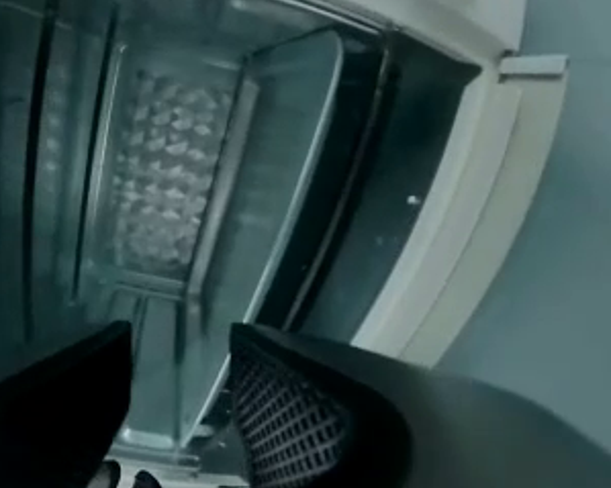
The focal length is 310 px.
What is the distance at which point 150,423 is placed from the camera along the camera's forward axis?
0.232 meters

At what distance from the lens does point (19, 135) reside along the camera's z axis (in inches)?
4.20

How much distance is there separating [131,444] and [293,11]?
1.013 feet

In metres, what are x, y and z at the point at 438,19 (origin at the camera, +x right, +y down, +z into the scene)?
(0.055, -0.076, 0.099)

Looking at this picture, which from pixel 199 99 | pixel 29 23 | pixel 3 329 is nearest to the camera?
pixel 29 23

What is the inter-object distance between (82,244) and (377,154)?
0.317 meters

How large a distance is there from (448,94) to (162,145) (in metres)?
0.280

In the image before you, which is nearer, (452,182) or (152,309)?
(452,182)

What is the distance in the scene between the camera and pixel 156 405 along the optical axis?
0.819 feet

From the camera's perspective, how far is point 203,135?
0.313 metres

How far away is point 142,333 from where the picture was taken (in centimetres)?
31.0

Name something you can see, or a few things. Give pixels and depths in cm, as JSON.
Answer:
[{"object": "tray", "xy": [174, 325], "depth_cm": 34.3}]

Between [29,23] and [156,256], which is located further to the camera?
[156,256]

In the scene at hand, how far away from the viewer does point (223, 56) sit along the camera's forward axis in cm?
27.3

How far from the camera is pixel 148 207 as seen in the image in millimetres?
331

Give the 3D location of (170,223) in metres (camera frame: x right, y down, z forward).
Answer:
(-0.160, -0.021, 0.351)

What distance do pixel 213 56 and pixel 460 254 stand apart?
28.2 cm

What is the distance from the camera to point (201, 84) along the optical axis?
0.939 ft
